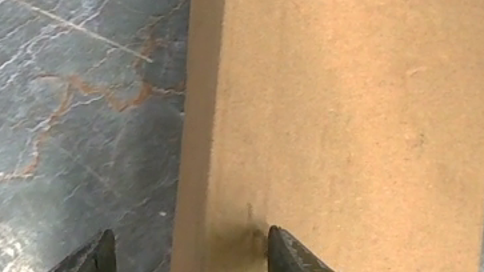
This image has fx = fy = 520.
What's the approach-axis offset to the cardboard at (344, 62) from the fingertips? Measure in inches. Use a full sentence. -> In the pointing direction, the distance still to close between the jaws and the cardboard is 1.7 inches.
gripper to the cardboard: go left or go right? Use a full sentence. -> The lateral correction needed for the cardboard is to the right.
